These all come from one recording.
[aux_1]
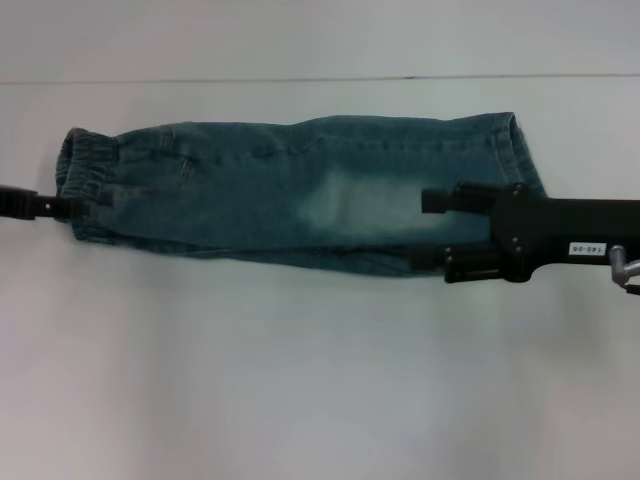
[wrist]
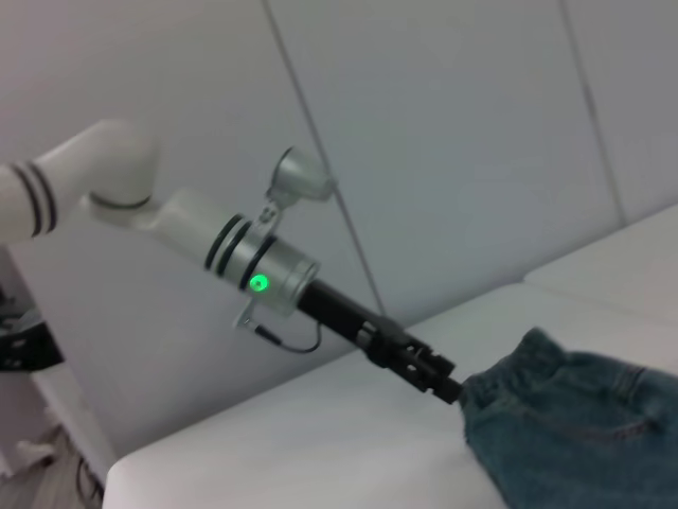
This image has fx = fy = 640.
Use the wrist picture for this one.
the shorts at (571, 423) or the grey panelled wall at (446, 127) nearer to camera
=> shorts
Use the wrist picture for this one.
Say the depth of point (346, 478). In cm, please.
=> 58
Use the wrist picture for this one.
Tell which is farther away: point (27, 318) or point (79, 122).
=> point (27, 318)
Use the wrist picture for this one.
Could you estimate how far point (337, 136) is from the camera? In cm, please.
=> 83
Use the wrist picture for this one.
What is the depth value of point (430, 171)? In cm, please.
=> 87
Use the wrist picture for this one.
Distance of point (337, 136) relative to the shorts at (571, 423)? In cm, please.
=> 47
